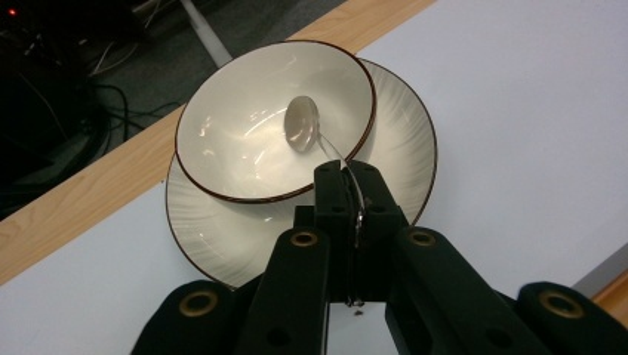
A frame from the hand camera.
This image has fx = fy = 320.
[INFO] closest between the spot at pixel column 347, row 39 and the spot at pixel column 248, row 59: the spot at pixel column 248, row 59
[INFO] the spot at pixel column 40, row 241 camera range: 30 centimetres
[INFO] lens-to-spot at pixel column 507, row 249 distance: 18 centimetres
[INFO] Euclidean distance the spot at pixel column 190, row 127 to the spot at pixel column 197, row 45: 147 centimetres
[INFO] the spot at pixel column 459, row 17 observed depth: 27 centimetres
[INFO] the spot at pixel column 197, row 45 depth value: 146 centimetres
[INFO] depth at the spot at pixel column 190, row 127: 19 centimetres
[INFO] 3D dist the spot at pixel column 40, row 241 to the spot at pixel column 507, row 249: 38 centimetres
